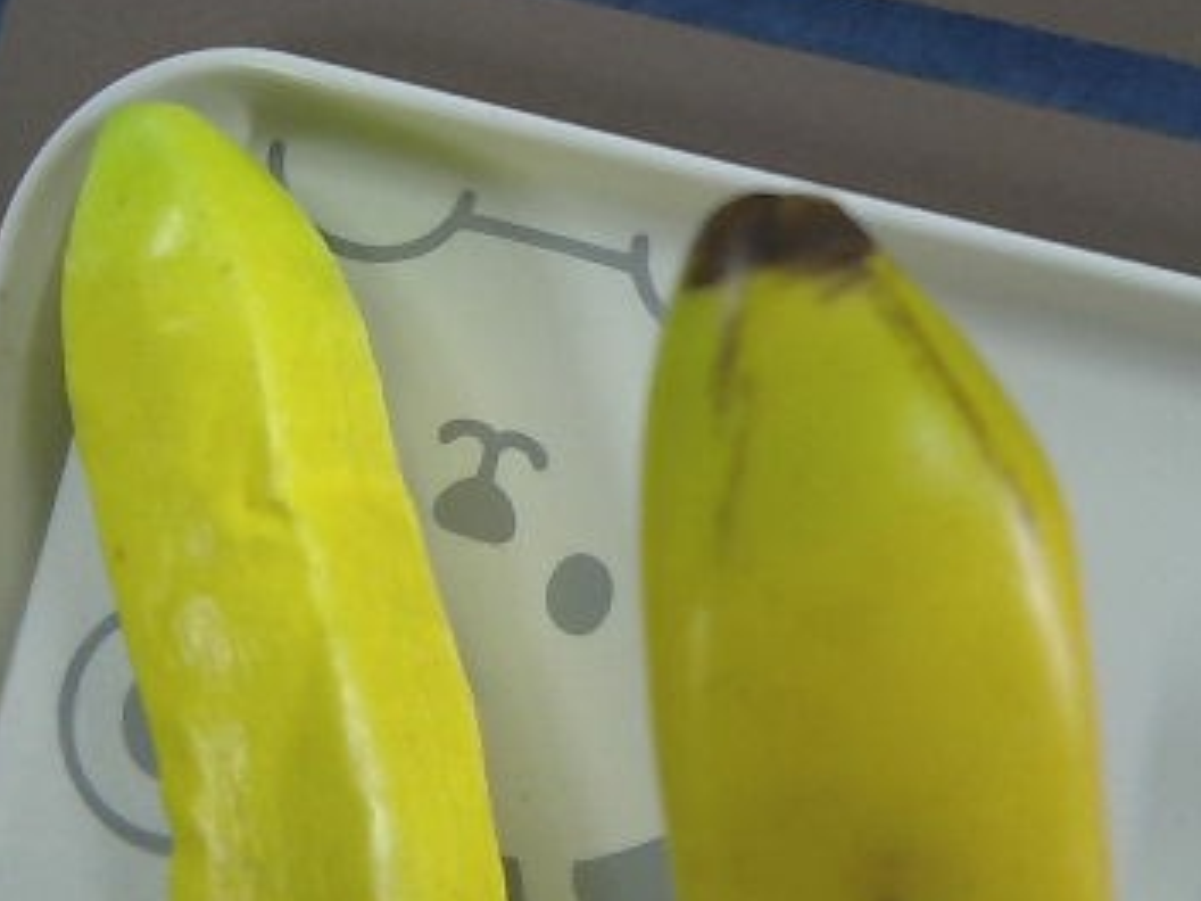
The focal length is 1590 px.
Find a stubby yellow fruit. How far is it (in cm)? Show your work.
Position in the image: (295, 663)
Edges: (121, 610), (423, 556)
Size in the image = √((423 − 121)² + (610 − 556)²) = 307 px
Real size ≈ 3.6 cm
Distance = focal length × real size ÷ size in the image = 1590 × 3.6 ÷ 307 = 18.6 cm
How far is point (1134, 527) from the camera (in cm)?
20.1
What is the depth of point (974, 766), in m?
0.12
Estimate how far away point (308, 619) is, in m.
0.18
